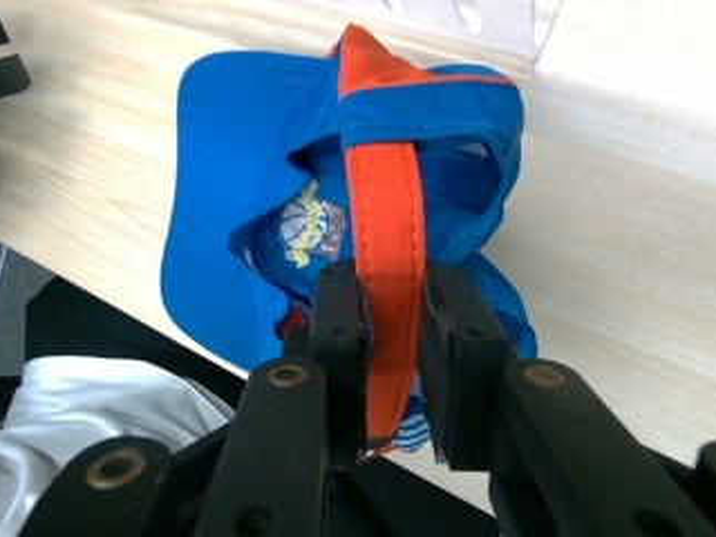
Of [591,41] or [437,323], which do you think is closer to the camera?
[437,323]

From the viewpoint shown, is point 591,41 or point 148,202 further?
point 148,202

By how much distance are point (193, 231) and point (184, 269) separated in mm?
24

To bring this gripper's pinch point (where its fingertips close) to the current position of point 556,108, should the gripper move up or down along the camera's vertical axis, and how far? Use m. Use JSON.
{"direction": "up", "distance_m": 0.084}

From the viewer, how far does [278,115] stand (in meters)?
0.272

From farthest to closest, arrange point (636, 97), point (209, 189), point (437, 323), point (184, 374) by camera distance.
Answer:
point (184, 374), point (209, 189), point (636, 97), point (437, 323)

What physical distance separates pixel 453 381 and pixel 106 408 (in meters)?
0.381

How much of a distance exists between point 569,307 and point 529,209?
0.171 feet

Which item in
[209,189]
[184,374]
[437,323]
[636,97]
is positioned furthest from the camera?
[184,374]

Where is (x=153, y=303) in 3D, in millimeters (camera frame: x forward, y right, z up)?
(325, -138, -23)

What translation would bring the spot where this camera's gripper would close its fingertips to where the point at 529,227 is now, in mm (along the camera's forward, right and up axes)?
(132, 79, 27)

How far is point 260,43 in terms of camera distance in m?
0.291

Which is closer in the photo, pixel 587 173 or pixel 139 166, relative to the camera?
pixel 587 173

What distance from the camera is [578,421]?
0.062m

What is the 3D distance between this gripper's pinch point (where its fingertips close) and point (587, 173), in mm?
168

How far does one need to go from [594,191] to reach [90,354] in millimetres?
399

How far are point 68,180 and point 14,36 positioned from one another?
124 mm

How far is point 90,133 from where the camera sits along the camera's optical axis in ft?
1.112

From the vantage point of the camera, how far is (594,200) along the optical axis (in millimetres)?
234

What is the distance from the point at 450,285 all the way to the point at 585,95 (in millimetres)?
187

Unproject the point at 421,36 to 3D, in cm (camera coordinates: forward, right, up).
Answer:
(25.8, 3.4, 12.3)

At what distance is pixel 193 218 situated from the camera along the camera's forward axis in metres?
0.297

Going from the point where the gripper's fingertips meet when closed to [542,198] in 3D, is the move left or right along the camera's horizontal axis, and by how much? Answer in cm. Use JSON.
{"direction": "right", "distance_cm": 8.5}

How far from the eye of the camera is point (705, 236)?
21.9 centimetres

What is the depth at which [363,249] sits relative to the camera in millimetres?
103

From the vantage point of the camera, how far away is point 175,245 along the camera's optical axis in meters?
0.303

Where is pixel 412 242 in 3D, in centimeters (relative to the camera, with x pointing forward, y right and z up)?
(10.3, 1.1, 0.5)
